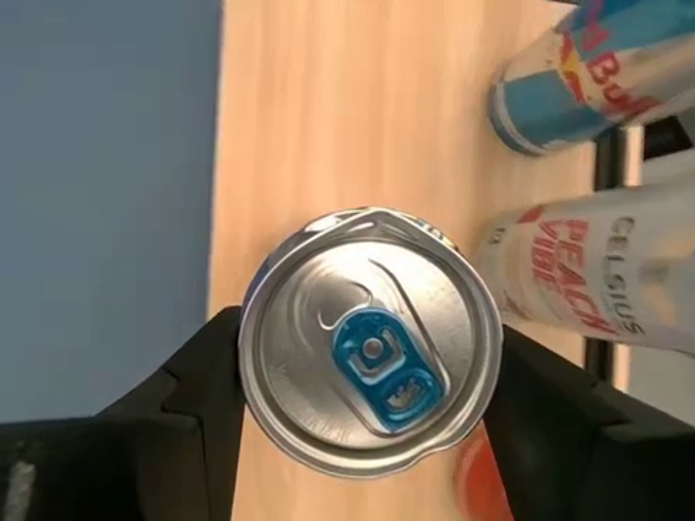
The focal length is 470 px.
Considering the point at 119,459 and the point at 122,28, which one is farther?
the point at 122,28

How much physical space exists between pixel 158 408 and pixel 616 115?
0.190m

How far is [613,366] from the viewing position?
288mm

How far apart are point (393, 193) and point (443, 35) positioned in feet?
0.281

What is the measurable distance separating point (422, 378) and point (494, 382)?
0.014m

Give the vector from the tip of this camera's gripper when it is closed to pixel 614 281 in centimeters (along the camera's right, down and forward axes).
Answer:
(7.5, -1.3, 3.6)

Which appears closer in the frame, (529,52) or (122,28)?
(529,52)

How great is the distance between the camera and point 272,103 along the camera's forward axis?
0.224 m

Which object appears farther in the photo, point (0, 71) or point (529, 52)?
point (0, 71)

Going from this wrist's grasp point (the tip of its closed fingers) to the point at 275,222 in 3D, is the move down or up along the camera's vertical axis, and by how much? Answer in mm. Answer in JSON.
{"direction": "up", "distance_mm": 37}

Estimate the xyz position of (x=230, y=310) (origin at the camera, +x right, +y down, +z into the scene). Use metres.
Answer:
(-0.025, 0.011, 0.101)

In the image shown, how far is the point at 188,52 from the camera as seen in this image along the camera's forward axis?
259 mm

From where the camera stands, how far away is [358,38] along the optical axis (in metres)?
0.232

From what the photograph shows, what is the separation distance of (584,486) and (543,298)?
0.124 m

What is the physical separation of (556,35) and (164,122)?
198 mm

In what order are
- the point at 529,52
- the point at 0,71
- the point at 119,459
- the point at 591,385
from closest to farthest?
the point at 119,459
the point at 591,385
the point at 529,52
the point at 0,71

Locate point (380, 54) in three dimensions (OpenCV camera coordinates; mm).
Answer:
(16, -102, 234)

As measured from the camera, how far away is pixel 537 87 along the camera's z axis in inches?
8.00

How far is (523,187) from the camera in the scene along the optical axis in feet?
0.822

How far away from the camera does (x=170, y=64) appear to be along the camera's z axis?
0.844 feet

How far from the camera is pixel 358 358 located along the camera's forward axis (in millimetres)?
88

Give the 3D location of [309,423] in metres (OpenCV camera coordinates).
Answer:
(-0.007, 0.031, 0.087)

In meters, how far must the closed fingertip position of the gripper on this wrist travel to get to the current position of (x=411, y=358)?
0.022

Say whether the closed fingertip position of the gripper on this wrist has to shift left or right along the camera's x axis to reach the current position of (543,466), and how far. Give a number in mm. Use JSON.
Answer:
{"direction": "right", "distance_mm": 27}

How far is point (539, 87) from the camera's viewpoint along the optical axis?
203mm

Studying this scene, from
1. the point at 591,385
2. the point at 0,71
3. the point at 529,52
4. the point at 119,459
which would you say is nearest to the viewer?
the point at 119,459

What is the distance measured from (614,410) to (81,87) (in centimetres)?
28.2
